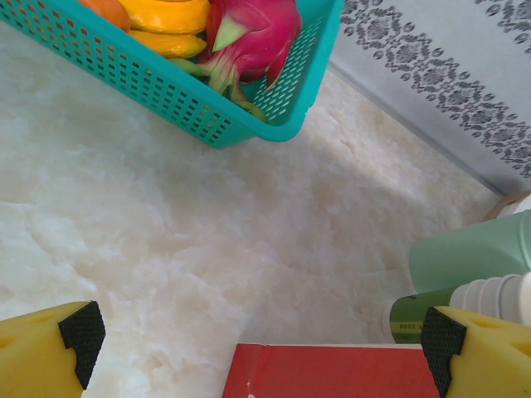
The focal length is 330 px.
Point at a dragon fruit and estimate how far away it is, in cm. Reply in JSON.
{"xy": [251, 33], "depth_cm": 31.2}
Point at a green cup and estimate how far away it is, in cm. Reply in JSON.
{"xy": [489, 249], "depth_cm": 35.5}
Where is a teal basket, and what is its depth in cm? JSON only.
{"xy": [61, 25], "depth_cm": 25.1}
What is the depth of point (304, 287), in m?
0.352
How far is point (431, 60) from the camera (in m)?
0.484
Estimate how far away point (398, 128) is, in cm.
53.4
